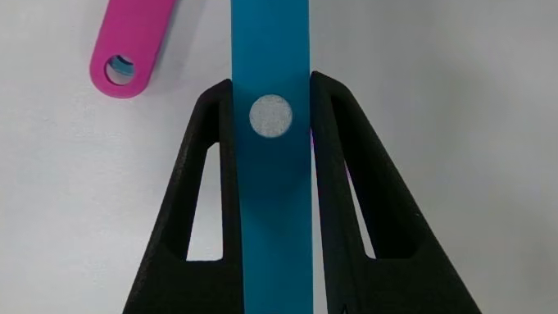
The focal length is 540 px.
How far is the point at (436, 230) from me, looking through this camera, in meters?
0.193 meters
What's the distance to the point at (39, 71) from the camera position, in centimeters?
16.9 centimeters
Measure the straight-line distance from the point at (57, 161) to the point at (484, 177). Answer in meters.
0.146 meters
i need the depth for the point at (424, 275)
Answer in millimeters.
86 millimeters
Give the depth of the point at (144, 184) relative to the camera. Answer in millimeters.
179 millimeters
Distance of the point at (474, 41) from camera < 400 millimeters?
Yes
